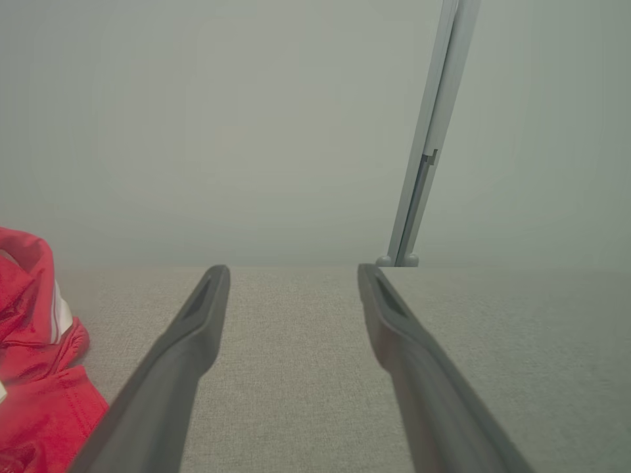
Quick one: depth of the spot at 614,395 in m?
About 0.294 m from the camera.

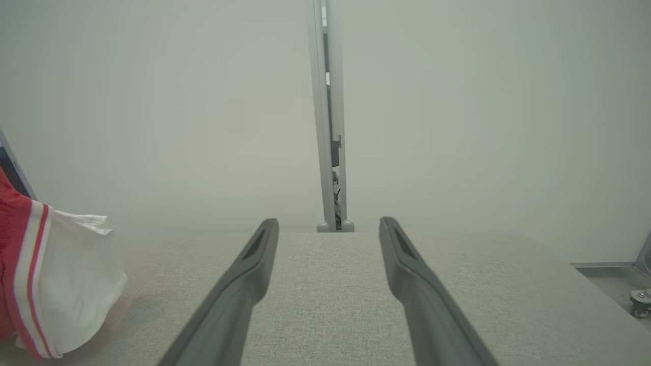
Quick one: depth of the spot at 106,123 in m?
About 0.682 m from the camera.

